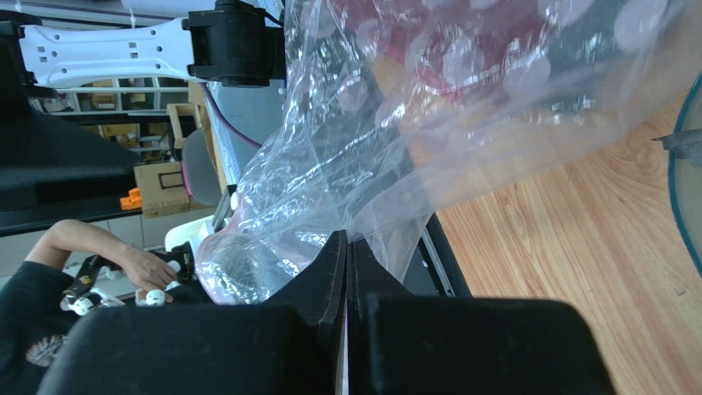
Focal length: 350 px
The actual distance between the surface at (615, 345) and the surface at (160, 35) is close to 486 mm.
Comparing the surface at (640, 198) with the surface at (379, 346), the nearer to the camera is the surface at (379, 346).
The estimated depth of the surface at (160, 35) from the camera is 377 mm.
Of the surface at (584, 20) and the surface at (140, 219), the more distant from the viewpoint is the surface at (140, 219).
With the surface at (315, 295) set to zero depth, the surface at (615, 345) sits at 147 mm.
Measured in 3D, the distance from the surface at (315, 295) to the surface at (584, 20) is 222 mm.
